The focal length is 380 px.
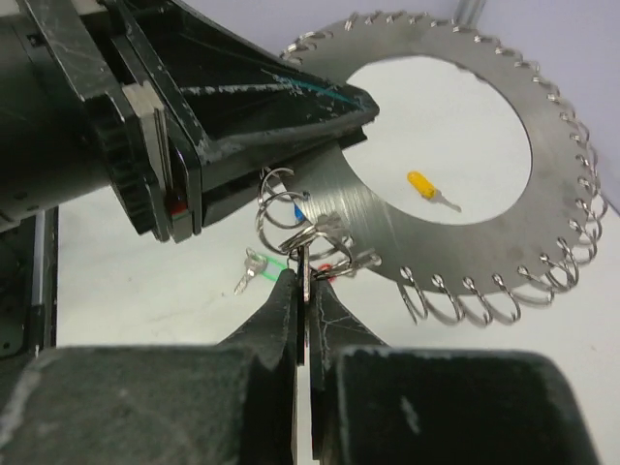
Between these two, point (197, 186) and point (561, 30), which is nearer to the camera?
point (197, 186)

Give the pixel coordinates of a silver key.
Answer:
(307, 260)

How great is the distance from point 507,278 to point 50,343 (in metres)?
0.432

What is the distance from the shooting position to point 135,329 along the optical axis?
0.396 meters

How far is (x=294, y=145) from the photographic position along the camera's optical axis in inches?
5.05

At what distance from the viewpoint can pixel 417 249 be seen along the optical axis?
132 millimetres

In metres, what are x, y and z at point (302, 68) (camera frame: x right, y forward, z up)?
(-0.003, 0.144, 0.063)

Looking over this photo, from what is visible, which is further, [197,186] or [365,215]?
[365,215]

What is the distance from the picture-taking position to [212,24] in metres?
0.131

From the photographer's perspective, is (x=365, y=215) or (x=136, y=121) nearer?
(x=136, y=121)

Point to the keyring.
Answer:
[455, 237]

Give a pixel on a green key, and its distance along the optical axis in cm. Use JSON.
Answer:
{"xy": [254, 267], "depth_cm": 43.6}

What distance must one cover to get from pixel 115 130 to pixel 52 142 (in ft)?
0.090

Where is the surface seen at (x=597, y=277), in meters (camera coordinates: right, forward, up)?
(0.344, 0.448, -0.052)

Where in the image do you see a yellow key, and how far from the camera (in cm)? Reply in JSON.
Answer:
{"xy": [426, 186], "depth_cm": 50.3}

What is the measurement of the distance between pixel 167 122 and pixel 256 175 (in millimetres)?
42

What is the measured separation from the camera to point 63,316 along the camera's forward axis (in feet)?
1.314

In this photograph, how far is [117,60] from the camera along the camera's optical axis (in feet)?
0.352

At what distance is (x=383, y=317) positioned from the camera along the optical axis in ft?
1.355

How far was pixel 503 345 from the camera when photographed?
402 millimetres

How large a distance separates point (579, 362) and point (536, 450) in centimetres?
46.8
